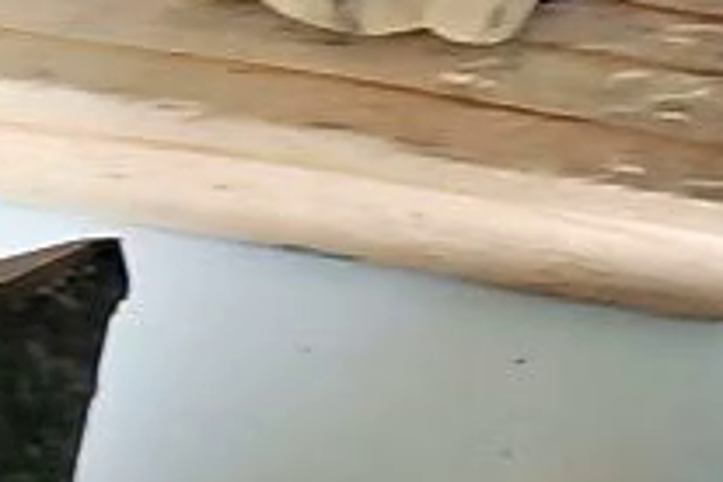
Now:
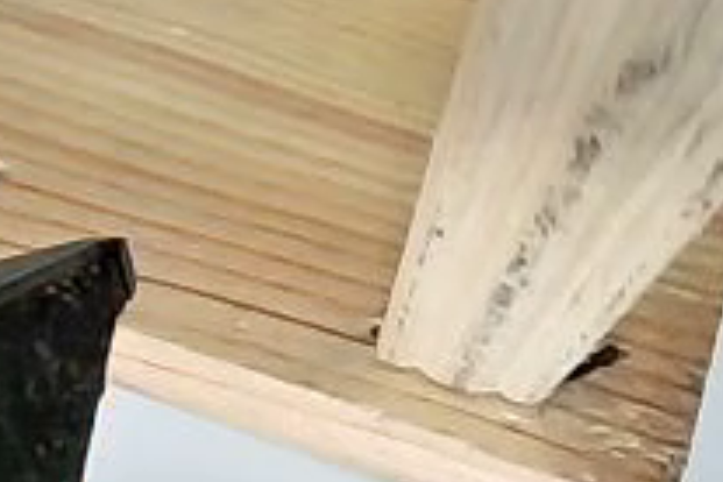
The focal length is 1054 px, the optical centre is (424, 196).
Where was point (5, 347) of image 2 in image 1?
on the gripper
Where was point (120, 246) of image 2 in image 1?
on the gripper
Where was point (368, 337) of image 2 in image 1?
out of view
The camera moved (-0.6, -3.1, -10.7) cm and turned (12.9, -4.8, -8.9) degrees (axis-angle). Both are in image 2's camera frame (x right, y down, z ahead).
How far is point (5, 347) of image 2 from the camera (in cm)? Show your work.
Same point in image 1: it moves with the camera, so can't triangulate
Depth ≈ 7.7 cm
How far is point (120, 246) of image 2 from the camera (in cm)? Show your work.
Same point in image 1: it moves with the camera, so can't triangulate
Depth ≈ 10.0 cm
